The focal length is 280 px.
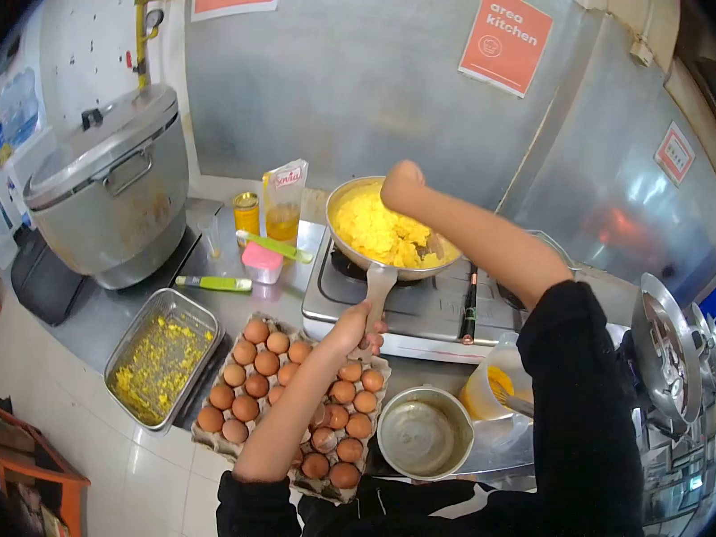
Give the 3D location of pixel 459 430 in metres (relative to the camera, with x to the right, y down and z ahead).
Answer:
(0.211, 0.340, 0.476)

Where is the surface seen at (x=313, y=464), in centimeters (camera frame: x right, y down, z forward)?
(-7.2, 30.6, 34.7)

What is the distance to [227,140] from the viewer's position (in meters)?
0.780

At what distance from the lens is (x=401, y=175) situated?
351 millimetres

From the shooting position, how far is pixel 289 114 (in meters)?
0.710

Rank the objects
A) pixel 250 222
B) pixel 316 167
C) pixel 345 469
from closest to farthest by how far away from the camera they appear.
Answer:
pixel 345 469 < pixel 250 222 < pixel 316 167

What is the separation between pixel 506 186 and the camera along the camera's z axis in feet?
2.633

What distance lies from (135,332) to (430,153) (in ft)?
3.089

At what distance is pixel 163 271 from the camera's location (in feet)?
2.173

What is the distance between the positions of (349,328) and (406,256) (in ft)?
0.935

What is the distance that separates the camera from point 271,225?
26.24 inches

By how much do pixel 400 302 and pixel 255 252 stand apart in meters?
0.360

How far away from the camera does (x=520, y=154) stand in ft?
2.290

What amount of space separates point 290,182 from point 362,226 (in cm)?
20.4

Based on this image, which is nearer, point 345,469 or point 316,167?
point 345,469

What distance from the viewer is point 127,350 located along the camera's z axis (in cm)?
44.1

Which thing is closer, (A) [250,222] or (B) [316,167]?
(A) [250,222]

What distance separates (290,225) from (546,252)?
604mm

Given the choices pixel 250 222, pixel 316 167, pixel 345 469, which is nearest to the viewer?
pixel 345 469

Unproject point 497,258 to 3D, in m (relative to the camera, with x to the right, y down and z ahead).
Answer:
(0.131, -0.010, 0.237)

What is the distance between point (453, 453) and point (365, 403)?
0.235 meters

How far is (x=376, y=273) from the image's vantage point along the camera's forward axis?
0.468 metres
